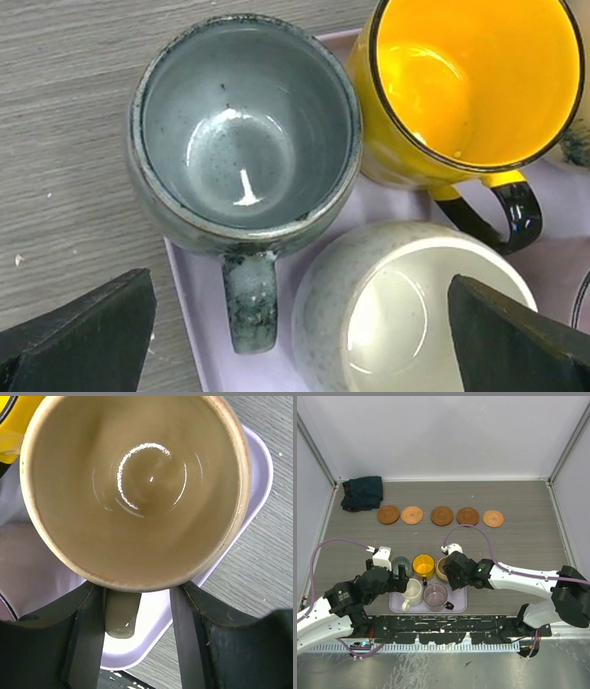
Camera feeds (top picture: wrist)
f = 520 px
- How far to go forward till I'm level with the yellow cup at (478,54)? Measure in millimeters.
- 144 millimeters along the approach axis.
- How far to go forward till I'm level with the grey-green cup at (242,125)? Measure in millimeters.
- 115 millimeters along the approach axis.
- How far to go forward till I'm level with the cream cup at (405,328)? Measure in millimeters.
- 42 millimeters along the approach axis.
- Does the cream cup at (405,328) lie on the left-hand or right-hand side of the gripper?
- I'd say right.
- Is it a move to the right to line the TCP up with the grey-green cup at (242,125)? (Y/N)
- N
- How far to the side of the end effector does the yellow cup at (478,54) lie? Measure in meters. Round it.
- About 0.09 meters to the right.
